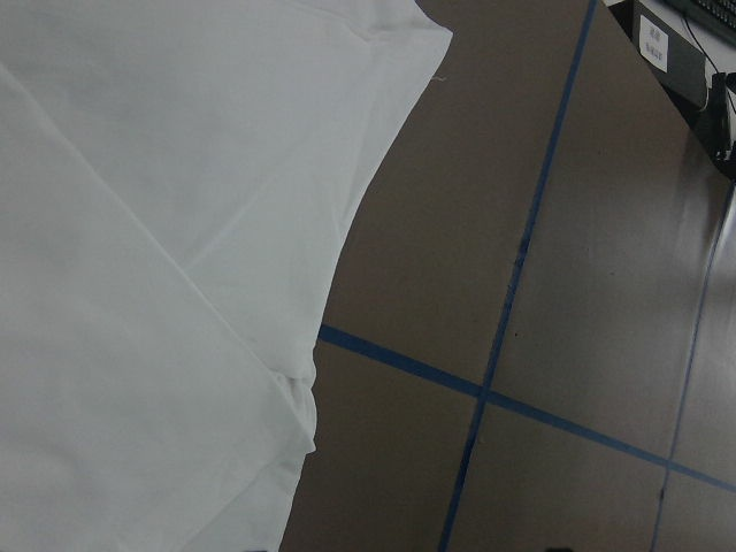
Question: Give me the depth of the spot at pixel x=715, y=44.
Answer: 96.6 centimeters.

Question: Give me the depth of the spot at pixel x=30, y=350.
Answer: 22.8 centimeters.

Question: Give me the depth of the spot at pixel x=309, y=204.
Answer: 31.6 centimeters.

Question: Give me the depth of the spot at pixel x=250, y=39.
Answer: 28.9 centimeters.

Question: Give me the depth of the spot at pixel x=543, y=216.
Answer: 47.3 centimeters.

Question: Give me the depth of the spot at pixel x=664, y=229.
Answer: 63.3 centimeters.

